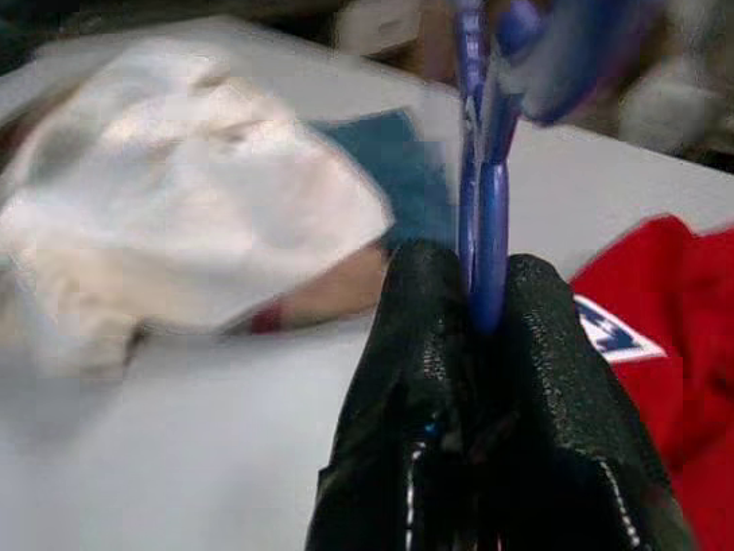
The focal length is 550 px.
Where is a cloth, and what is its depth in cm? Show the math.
Position in the image: (171, 197)
Edge pixels: (16, 280), (295, 120)
Apparent size = sqrt((295 - 16)^2 + (280 - 120)^2) = 322 px
Real size: about 19.8 cm
Distance = focal length * real size / apparent size = 550 * 19.8 / 322 = 33.8 cm
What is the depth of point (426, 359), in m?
0.062
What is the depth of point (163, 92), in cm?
39.4
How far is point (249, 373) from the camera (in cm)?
31.5
